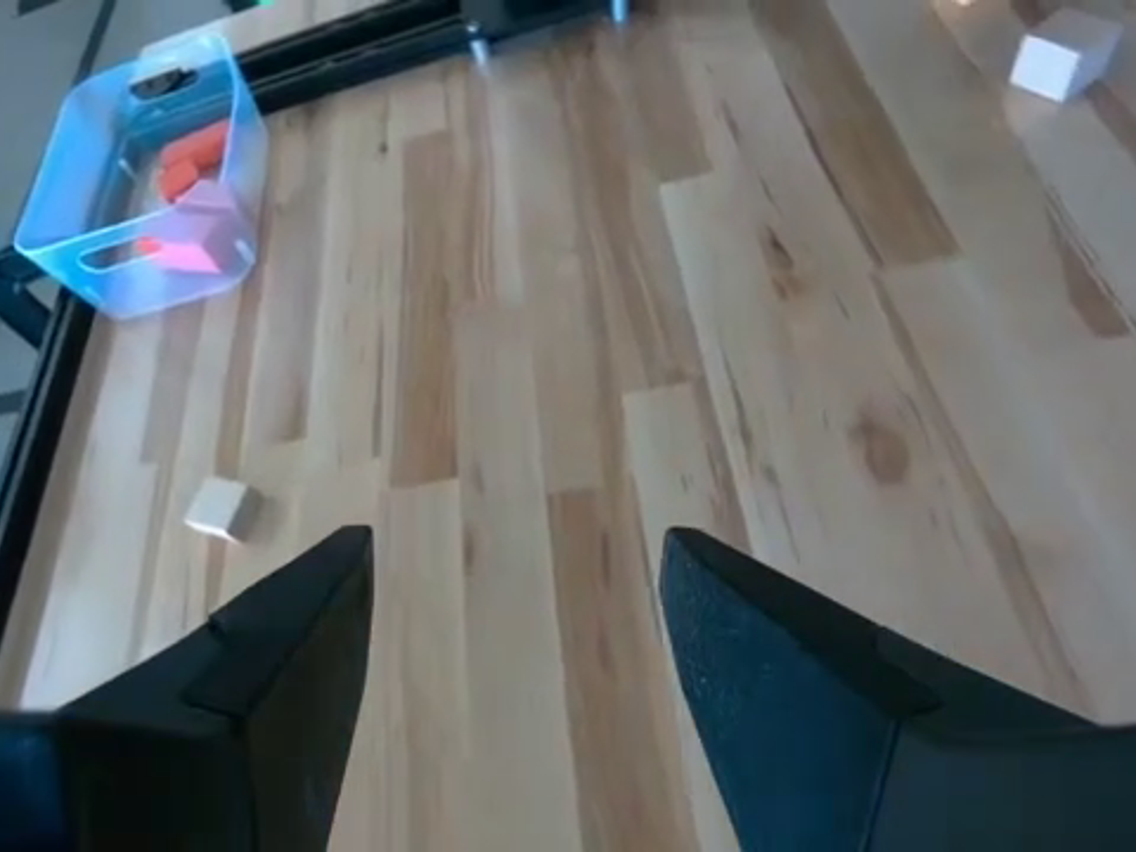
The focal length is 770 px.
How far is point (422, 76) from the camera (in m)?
0.60
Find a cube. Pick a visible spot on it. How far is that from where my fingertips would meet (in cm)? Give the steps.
Where the fingertips would meet: at (530, 567), depth ~ 11.0 cm
Cube: at (1066, 48), depth ~ 38.8 cm
Ahead = object depth - fingertip depth = 38.8 - 11.0 = 27.8 cm
Right of the fingertips ~ 30.0 cm
Down from the fingertips ~ -21.6 cm
Total distance = sqrt(ahead**2 + right**2 + down**2) = sqrt(27.8**2 + 30.0**2 + (-21.6)**2) = 46.3 cm
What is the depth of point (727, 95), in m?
0.48
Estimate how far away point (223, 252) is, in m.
0.52
